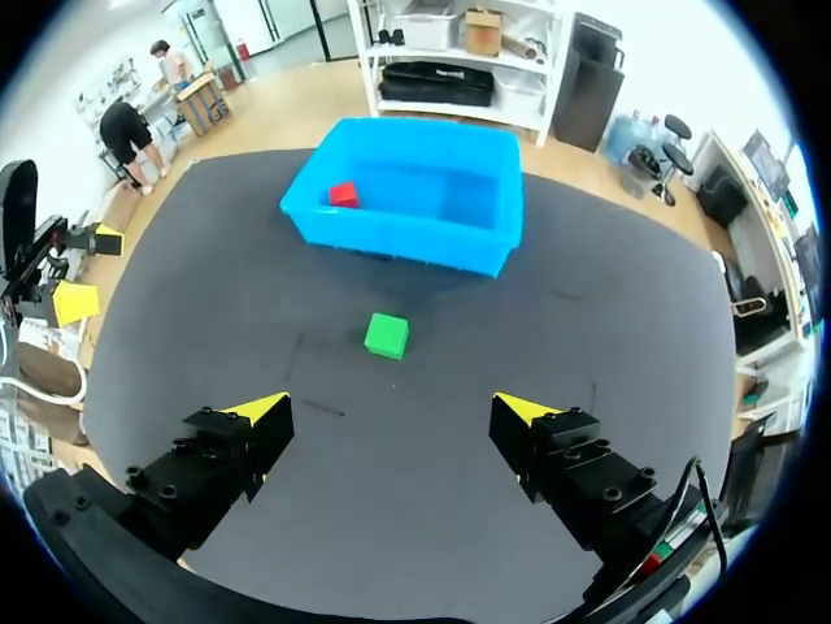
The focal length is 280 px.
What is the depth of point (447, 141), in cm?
29.2
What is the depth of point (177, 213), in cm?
37.1
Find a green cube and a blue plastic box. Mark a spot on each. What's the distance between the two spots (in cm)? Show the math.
Green cube: at (387, 332), depth ≈ 22.9 cm
Blue plastic box: at (436, 182), depth ≈ 32.4 cm
Gap in the image plane ≈ 18.6 cm
Depth gap = 32.4 - 22.9 = 9.5 cm
Total distance = sqrt(gap in the image plane^2 + depth gap^2) = sqrt(18.6^2 + 9.5^2) = 20.9 cm
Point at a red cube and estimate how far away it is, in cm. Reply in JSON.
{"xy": [344, 194], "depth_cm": 29.0}
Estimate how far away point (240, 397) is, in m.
0.242
